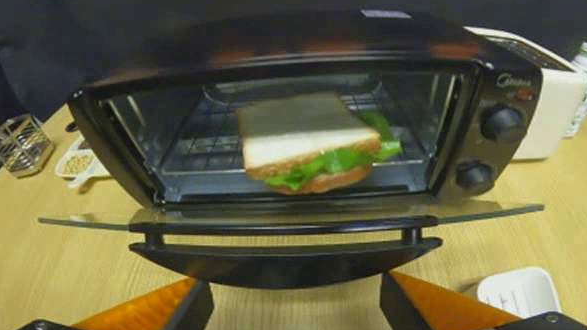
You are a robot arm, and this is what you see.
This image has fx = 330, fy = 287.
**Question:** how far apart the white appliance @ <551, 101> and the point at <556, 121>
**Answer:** 4.0 cm.

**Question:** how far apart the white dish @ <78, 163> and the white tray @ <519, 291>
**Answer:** 60.3 cm.

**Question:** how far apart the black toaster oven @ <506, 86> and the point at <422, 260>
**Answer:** 19.4 cm.

